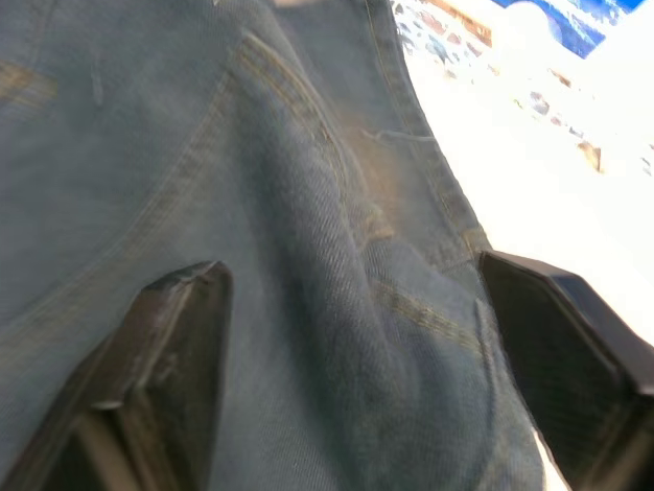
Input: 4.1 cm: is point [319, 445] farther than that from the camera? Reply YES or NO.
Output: YES
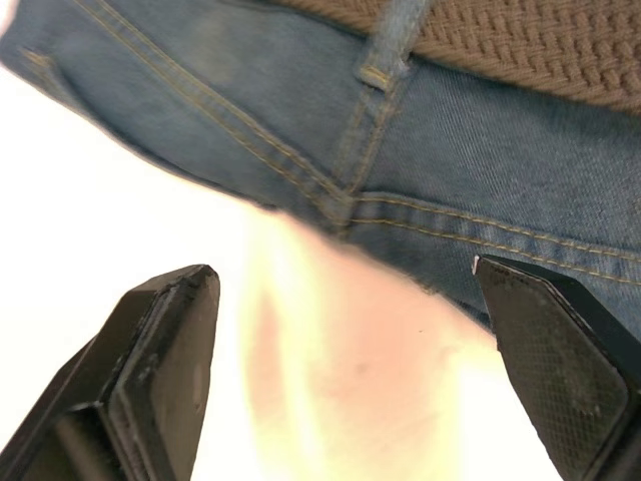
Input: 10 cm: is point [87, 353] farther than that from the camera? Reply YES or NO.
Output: NO
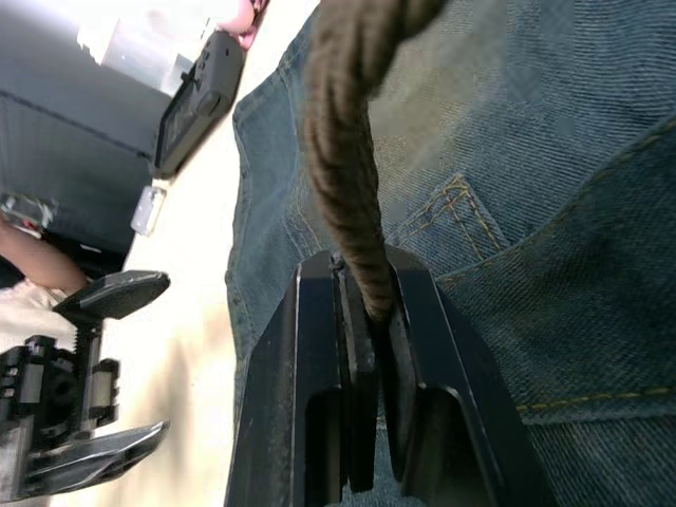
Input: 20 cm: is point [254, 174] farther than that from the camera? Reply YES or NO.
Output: YES
